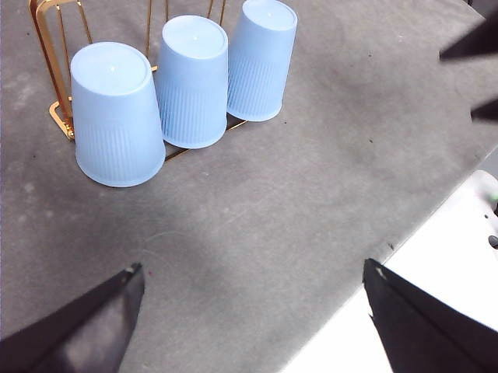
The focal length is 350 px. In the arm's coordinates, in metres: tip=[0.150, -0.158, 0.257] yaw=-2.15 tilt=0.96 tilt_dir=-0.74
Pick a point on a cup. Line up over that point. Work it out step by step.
Cup: pixel (120, 145)
Where the gripper would land: (198, 363)
Offset right in the picture ~ -0.085 m
Offset up in the picture ~ 0.145 m
Picture right, in the arm's axes = (cos(yaw), sin(yaw)) = (cos(-2.15), sin(-2.15)) = (-0.547, -0.837)
Picture up, in the arm's axes = (-sin(yaw), cos(yaw)) = (0.837, -0.547)
Move = offset right * picture right + offset up * picture up = -0.085 * (-0.547, -0.837) + 0.145 * (0.837, -0.547) = (0.168, -0.008) m
New position = tip + move = (0.150, -0.158) + (0.168, -0.008) = (0.318, -0.166) m
Length of the move = sqrt(0.168**2 + (-0.008)**2) = 0.168 m
Lined up to begin with (within 0.02 m)? 0.168 >= 0.02, so no
